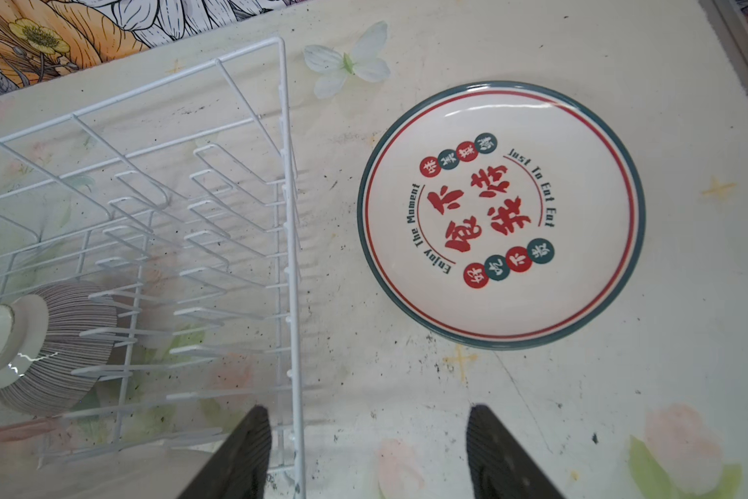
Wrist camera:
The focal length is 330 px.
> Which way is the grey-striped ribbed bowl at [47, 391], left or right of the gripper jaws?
left
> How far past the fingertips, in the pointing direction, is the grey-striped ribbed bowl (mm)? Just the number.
128
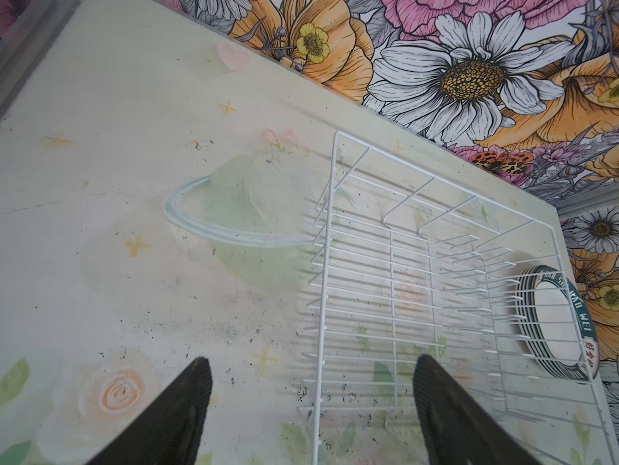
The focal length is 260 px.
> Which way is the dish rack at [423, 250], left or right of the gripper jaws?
right
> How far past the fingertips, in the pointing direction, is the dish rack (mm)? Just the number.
334
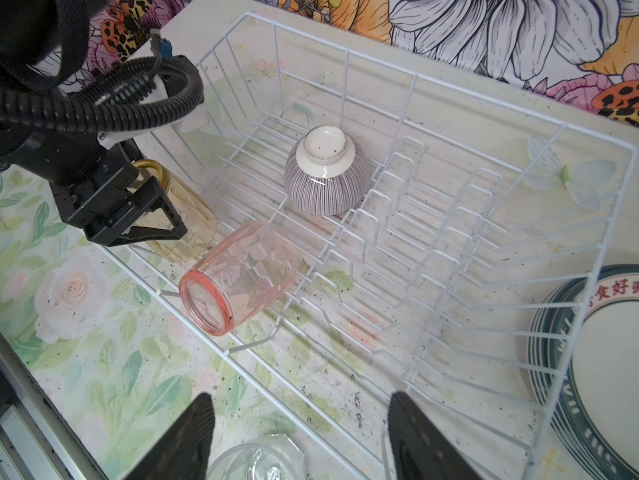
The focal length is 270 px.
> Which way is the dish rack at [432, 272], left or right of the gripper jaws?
right
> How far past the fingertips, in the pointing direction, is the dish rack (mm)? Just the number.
217
